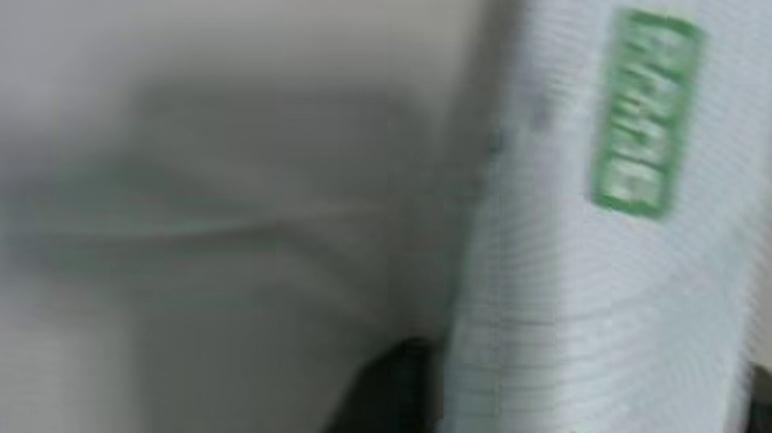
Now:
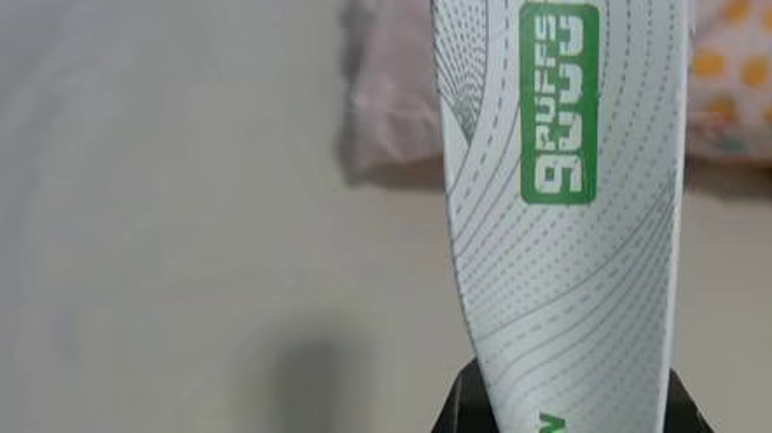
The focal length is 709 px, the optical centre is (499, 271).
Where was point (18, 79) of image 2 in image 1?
out of view
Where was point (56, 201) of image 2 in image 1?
out of view
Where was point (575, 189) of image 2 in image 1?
moved
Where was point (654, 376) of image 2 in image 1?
moved
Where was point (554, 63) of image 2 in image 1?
moved
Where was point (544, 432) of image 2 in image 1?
moved
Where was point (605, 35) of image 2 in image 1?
moved
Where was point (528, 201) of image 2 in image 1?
moved
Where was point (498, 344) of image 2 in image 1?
moved
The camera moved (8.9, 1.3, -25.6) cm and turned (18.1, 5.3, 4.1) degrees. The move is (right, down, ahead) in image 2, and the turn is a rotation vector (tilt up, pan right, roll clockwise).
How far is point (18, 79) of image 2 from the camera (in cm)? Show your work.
Same point in image 1: out of view, so can't triangulate
Estimated depth ≈ 40.7 cm
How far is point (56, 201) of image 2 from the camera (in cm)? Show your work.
Same point in image 1: out of view, so can't triangulate
Estimated depth ≈ 36.9 cm
